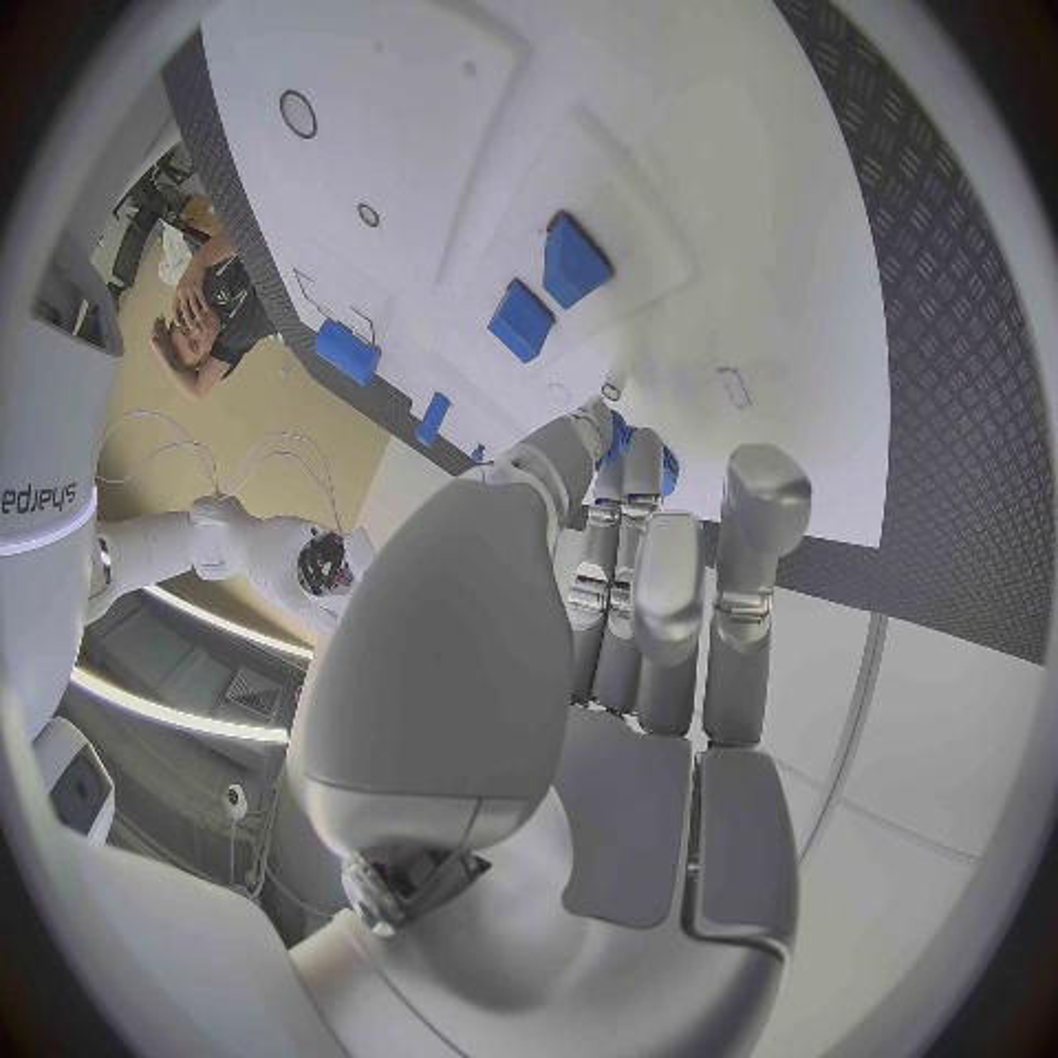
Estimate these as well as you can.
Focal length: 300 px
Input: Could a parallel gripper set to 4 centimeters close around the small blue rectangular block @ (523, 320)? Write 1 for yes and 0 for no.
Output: 1
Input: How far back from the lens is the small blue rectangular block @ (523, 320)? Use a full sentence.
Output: The camera sees the small blue rectangular block @ (523, 320) at a depth of 10.8 centimeters.
